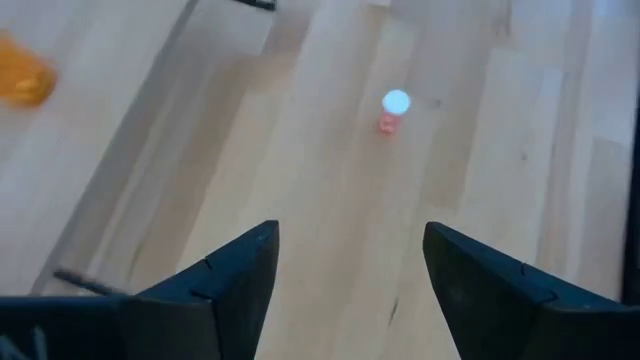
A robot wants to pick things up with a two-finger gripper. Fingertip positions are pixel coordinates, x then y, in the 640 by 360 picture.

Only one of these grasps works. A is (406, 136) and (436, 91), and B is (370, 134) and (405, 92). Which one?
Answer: B

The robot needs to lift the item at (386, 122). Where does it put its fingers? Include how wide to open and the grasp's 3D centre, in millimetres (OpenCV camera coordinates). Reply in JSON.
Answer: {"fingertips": [[371, 106], [410, 122]], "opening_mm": 48, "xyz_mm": [78, -78, 370]}

